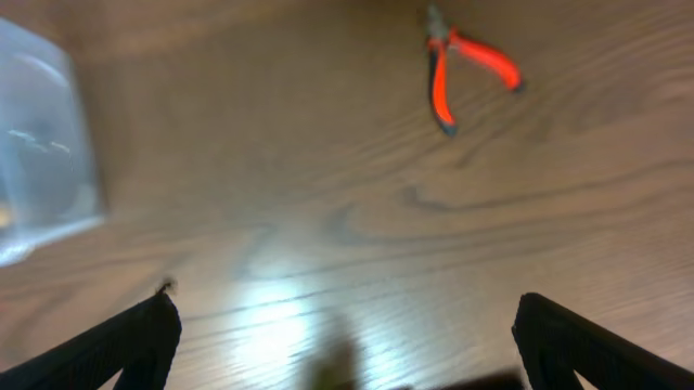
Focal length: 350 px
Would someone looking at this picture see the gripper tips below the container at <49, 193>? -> Yes
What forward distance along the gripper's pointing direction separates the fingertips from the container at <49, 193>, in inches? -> About 8.5 in
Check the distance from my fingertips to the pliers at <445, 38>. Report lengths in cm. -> About 28.3 cm
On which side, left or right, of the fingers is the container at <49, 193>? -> Left
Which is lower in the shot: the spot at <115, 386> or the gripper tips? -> The spot at <115, 386>
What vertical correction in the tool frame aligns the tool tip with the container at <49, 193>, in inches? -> Down: 2.4 in
